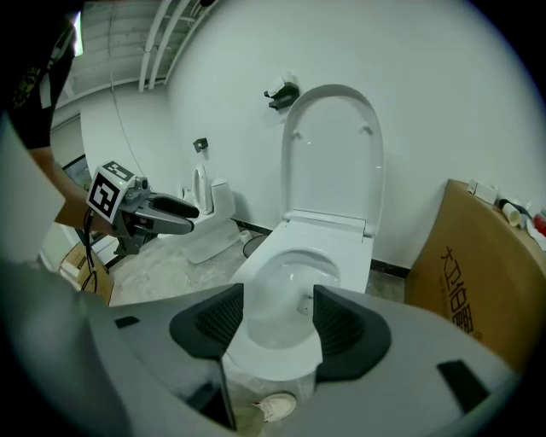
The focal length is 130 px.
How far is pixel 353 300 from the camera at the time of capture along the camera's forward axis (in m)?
0.061

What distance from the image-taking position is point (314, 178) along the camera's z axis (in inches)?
19.64

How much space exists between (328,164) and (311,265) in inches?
16.48

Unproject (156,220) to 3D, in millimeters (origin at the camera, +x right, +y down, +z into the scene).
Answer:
(-192, -2, 165)

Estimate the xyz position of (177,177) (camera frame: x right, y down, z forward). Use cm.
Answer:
(-177.0, -81.6, 194.8)

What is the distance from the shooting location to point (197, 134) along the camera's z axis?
128.1 cm

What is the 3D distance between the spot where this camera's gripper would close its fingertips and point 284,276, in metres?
0.472

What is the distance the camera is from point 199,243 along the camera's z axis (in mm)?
1070

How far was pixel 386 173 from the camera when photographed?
1.584 ft

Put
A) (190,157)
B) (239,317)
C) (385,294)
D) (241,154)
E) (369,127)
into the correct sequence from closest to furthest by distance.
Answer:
1. (239,317)
2. (369,127)
3. (385,294)
4. (241,154)
5. (190,157)

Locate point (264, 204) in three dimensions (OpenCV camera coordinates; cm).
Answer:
(-9.1, -15.6, 114.2)

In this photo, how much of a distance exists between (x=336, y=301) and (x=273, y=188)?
3.227 feet

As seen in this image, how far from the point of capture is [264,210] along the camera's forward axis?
119.1cm

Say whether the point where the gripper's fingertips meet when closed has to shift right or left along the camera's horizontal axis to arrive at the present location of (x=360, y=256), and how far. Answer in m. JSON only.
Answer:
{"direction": "right", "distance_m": 0.269}

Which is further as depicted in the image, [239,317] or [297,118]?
[297,118]

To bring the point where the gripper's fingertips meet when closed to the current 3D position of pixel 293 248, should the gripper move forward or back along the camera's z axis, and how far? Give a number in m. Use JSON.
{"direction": "forward", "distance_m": 0.353}

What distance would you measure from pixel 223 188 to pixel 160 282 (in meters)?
1.104

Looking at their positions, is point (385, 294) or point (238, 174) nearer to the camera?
point (385, 294)

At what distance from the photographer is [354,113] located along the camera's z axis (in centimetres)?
32.5

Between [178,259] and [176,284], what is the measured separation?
0.374 metres

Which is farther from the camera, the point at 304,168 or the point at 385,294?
the point at 385,294

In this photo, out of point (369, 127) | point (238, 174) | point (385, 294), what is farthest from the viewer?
point (238, 174)

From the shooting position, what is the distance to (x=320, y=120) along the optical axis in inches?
15.86

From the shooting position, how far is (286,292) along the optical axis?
52.7 cm

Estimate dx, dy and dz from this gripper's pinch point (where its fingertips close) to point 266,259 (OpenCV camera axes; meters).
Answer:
(-0.022, 0.073, 0.320)

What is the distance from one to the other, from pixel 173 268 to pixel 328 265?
1447mm

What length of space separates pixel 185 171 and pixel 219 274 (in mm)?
2101
